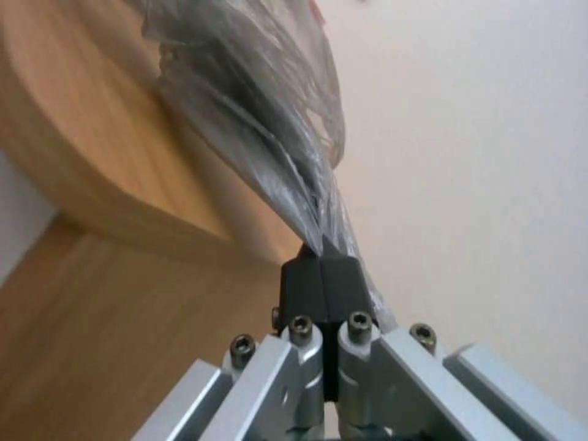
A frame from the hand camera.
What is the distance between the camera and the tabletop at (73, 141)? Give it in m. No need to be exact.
0.07
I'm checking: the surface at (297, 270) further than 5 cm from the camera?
yes
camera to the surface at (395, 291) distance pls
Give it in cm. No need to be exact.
35
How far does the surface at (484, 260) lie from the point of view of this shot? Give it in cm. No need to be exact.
33
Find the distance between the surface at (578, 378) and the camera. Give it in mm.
287
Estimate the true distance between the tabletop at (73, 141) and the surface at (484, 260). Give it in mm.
376
